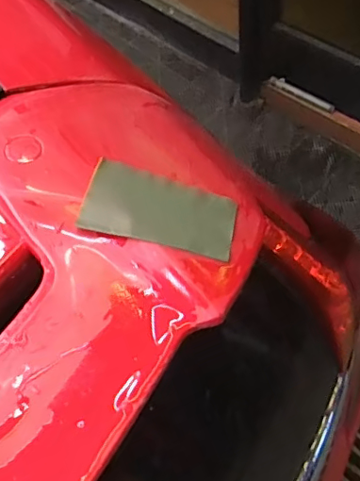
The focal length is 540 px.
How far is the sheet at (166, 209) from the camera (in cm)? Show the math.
Endpoints: (86, 191), (235, 225)
Actual size ≈ 12.0 cm
Size in pixels = √((235 − 86)² + (225 − 191)²) = 153 px
Distance from the camera = focal length × actual size ÷ size in pixels = 540 × 12.0 ÷ 153 = 42.4 cm
